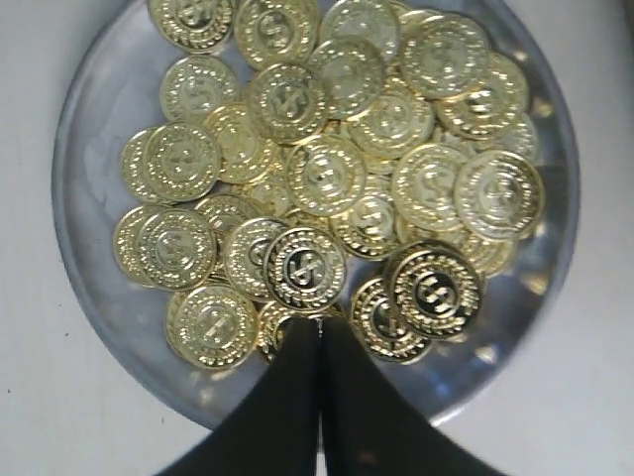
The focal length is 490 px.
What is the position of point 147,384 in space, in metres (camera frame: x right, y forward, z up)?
(-0.066, 0.194, -0.065)

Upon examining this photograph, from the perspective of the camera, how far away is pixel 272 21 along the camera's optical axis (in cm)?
19.7

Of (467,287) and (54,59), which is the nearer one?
(467,287)

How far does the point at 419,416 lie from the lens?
7.7 cm

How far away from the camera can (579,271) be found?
18.5 cm

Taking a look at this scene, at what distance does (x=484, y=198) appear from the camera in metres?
0.182

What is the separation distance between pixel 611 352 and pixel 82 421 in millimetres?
210

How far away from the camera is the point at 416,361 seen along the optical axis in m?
0.187

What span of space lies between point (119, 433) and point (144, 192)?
9.9cm

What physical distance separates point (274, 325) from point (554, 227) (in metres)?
0.111

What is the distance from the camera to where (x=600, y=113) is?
18.7cm

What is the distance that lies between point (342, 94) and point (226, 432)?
0.478 ft

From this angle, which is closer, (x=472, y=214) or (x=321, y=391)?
(x=321, y=391)

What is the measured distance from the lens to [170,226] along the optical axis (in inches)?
7.77

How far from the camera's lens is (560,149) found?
0.598ft

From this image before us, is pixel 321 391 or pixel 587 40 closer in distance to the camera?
pixel 321 391

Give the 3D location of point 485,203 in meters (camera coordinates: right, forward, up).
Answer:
(0.063, 0.182, 0.005)
